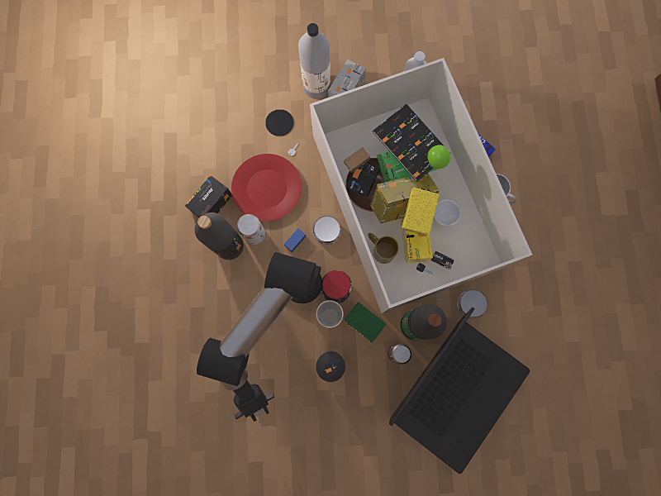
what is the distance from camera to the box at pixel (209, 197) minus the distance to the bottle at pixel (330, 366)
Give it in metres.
It's 0.31 m farther away.
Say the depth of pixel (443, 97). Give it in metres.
The depth is 1.52 m.
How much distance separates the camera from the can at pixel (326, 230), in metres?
I'd say 1.54 m.
